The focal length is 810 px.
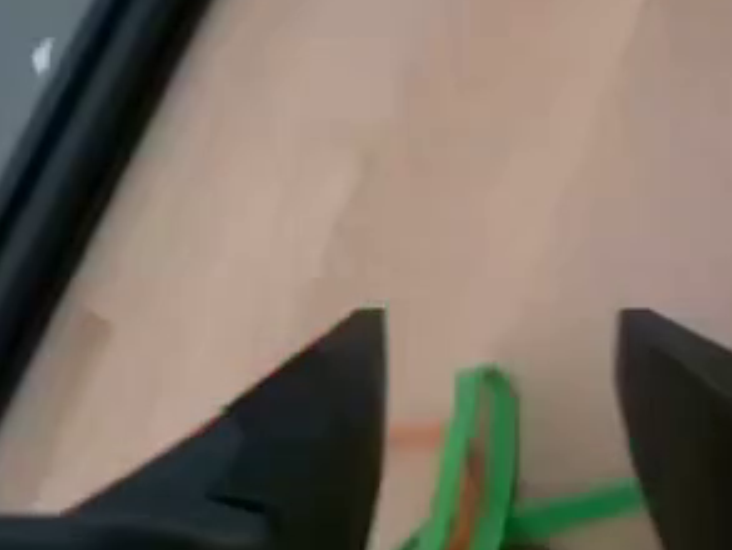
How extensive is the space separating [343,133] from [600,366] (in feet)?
0.280

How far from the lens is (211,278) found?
212mm

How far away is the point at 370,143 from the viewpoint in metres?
0.203

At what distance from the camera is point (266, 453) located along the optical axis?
0.227 feet

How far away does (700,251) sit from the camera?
0.565 feet

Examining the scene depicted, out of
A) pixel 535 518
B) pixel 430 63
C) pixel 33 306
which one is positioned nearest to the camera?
pixel 535 518

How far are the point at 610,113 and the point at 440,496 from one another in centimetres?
9.5

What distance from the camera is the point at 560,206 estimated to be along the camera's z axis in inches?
7.26

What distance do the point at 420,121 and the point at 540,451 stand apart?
8.3 cm

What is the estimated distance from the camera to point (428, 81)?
7.87 inches

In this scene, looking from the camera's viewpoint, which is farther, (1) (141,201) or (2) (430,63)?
(1) (141,201)

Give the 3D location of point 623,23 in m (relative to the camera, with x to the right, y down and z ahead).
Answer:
(0.062, -0.060, 0.186)

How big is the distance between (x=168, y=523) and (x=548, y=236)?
0.458 ft

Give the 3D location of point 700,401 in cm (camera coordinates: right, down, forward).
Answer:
(3.4, 1.3, 8.1)

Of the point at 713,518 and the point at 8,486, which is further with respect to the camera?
the point at 8,486

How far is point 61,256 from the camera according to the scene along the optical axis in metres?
0.221

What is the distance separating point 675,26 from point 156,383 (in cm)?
15.5

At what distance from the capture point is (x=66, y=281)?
0.225 metres

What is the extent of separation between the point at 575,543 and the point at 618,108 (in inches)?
3.82

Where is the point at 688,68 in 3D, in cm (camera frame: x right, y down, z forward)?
(7.5, -4.8, 17.9)

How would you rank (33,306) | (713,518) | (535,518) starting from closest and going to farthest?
(713,518) → (535,518) → (33,306)

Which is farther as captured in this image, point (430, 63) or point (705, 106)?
point (430, 63)

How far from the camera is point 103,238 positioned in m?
0.224
